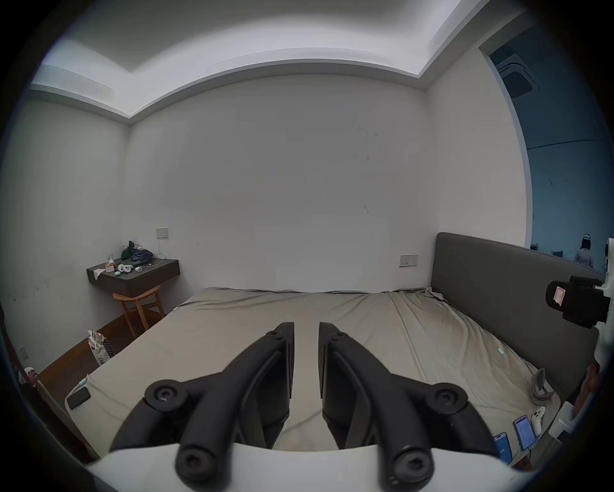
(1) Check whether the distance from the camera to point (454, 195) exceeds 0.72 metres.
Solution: yes
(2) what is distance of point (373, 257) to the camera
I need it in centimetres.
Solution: roughly 134 centimetres
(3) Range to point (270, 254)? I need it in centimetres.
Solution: roughly 135 centimetres
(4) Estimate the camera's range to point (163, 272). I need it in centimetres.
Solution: roughly 120 centimetres
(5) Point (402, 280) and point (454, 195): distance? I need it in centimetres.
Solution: roughly 82 centimetres
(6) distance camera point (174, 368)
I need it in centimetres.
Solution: roughly 52 centimetres
